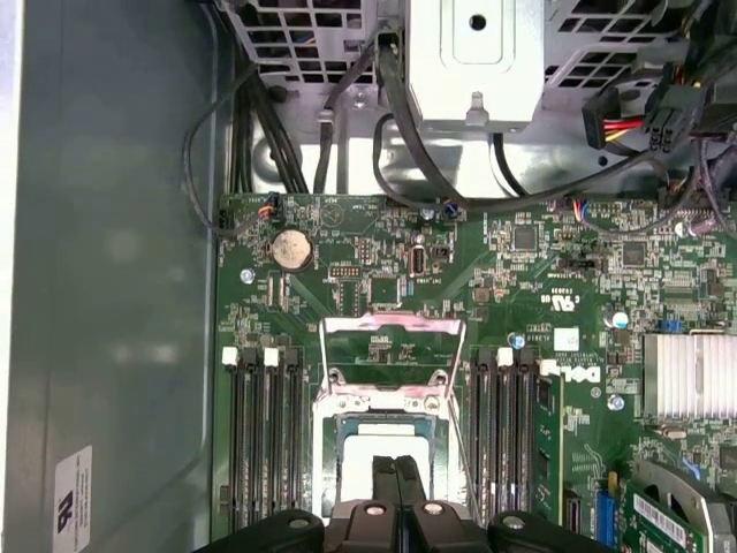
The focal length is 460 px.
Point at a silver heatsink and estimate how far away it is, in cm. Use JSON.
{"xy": [689, 369], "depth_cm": 22.8}
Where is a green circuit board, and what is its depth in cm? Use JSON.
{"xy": [531, 277], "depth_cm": 24.0}
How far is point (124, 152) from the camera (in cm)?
15.4
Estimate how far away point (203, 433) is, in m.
0.230
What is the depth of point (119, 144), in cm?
15.0
